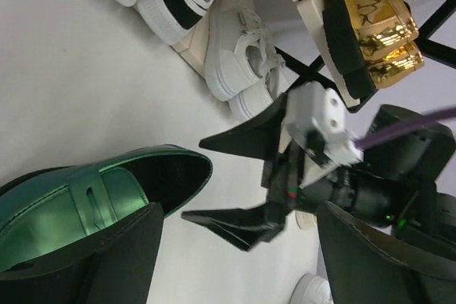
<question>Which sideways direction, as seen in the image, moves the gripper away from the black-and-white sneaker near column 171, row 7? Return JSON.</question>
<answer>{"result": "right"}</answer>
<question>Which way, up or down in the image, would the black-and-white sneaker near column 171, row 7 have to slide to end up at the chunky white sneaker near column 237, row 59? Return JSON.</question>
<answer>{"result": "down"}</answer>
